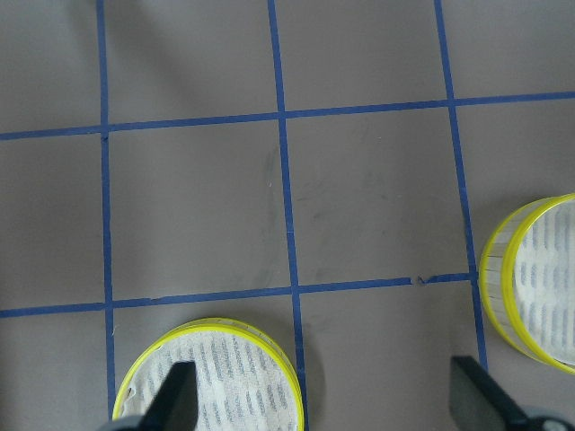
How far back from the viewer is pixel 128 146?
1.854 ft

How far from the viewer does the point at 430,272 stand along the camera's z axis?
554 mm

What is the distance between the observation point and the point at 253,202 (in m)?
0.560

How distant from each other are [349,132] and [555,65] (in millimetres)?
311

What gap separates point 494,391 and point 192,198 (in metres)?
0.486

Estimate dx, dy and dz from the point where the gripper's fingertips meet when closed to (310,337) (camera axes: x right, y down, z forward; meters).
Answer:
(0.012, 0.103, 0.383)

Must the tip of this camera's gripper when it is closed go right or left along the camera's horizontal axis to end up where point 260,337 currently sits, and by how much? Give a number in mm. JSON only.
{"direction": "left", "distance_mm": 50}

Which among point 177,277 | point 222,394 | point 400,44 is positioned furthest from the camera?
point 400,44

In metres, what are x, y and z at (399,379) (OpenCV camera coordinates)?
(0.138, 0.216, 0.538)

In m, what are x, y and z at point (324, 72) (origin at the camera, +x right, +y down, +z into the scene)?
(0.044, -0.196, 0.580)

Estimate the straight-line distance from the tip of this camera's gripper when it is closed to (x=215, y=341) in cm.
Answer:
38.1

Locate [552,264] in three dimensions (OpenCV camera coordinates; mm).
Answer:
(334, 67, 534)

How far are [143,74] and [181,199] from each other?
0.607 feet

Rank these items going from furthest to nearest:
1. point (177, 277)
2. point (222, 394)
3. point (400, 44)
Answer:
point (400, 44)
point (177, 277)
point (222, 394)

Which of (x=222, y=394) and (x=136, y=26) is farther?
(x=136, y=26)

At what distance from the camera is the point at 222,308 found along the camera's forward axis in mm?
545

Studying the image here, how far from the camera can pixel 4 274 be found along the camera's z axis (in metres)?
0.545

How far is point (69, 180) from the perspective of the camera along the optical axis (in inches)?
22.03

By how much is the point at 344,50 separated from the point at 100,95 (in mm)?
345

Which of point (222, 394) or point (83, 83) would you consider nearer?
point (222, 394)

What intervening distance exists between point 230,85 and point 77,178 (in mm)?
242

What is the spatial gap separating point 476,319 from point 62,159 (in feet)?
1.955

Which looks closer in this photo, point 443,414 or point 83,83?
point 443,414

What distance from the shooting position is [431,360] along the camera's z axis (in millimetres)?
542

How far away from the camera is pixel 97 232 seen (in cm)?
55.3

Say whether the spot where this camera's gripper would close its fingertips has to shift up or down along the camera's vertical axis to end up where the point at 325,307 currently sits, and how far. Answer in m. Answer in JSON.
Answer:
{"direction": "down", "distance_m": 0.065}

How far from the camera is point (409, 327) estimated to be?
546mm
